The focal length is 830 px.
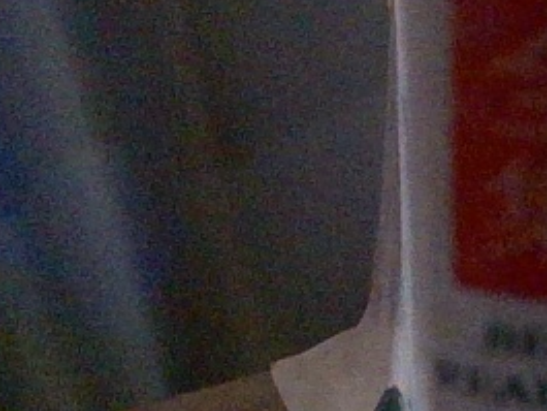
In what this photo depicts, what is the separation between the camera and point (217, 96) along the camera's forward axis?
1.523ft

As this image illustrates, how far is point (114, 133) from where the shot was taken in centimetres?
45.8

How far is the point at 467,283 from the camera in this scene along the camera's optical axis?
59 millimetres

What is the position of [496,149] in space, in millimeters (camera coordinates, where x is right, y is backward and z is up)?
(15, -53, 4)

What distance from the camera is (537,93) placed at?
0.165 feet

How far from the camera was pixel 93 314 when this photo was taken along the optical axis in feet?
1.601

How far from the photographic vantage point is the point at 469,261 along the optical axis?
0.190 feet

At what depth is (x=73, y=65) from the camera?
0.440 meters

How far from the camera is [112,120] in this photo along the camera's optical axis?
455mm

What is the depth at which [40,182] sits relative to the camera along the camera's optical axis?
0.457 meters
